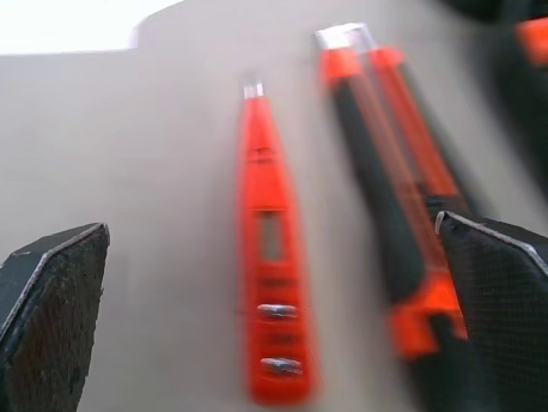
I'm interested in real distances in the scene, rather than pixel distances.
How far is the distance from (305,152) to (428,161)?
4.0 cm

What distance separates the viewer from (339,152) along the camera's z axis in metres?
0.163

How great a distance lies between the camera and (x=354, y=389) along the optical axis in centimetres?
11.8

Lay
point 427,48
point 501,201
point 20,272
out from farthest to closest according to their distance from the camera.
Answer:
point 427,48 > point 501,201 > point 20,272

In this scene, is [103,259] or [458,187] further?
[458,187]

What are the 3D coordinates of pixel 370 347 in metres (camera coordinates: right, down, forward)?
(0.025, 0.037, 0.124)

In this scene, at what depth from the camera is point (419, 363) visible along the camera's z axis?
0.122 metres

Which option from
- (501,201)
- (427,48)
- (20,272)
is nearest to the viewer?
(20,272)

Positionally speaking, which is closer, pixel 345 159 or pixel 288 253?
pixel 288 253

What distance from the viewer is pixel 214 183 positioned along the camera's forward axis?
14.6 centimetres

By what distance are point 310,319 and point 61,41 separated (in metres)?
0.140

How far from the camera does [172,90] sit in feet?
0.554

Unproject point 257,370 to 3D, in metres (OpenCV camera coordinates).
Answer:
(-0.004, 0.039, 0.112)

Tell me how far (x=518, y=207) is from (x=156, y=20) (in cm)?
15.2

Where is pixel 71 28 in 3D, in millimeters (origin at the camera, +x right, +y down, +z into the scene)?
(-80, -70, 181)

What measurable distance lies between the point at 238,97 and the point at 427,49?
8.8 cm

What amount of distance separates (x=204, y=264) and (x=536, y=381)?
82 millimetres

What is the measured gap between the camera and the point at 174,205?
0.139 m

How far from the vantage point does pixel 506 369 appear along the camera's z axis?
0.253ft

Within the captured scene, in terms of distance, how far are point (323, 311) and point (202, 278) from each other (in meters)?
0.033

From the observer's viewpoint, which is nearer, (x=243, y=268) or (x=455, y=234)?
(x=455, y=234)

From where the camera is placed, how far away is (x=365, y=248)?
5.59 inches

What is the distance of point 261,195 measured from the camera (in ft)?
0.455
